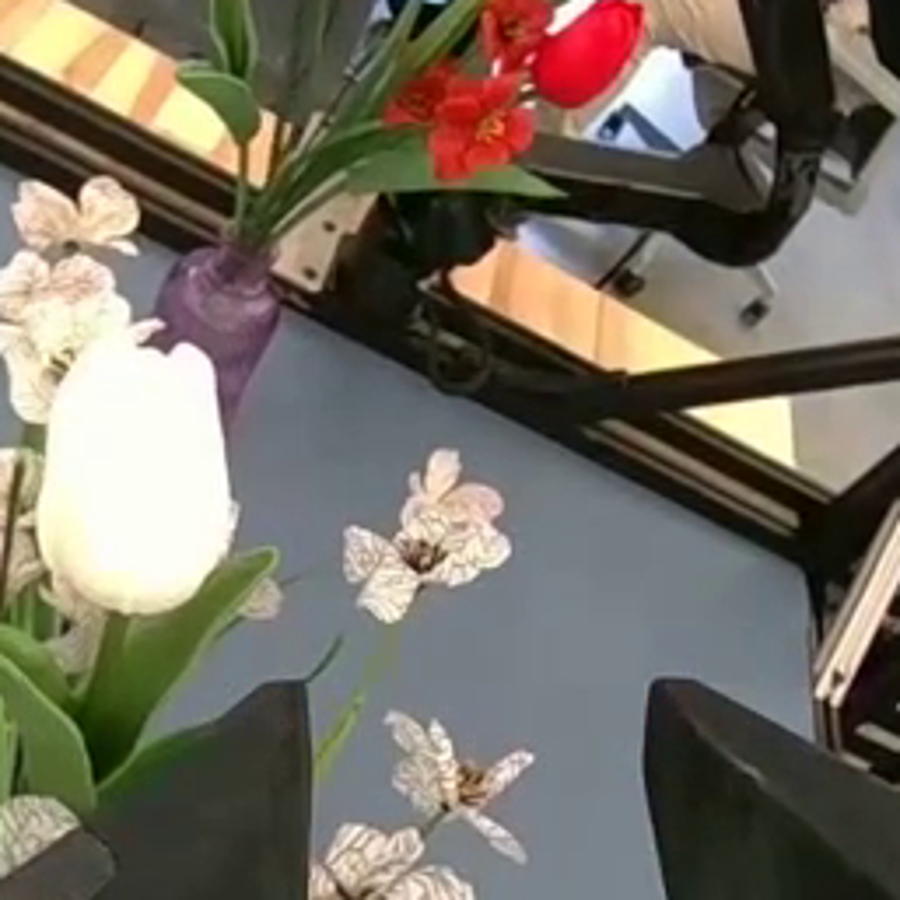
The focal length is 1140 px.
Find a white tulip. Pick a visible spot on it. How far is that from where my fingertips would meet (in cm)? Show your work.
Where the fingertips would meet: pixel (481, 739), depth: about 11.0 cm
White tulip: pixel (134, 499), depth: about 18.7 cm
Forward = object depth - fingertip depth = 18.7 - 11.0 = 7.7 cm
Right of the fingertips: about -5.0 cm
Down from the fingertips: about -2.6 cm
Total distance = sqrt(forward^2 + right^2 + down^2) = sqrt(7.7^2 + (-5.0)^2 + (-2.6)^2) = 9.5 cm
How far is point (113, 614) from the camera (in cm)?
21.8
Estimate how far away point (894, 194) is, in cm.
374.0
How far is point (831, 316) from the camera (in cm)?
303.2
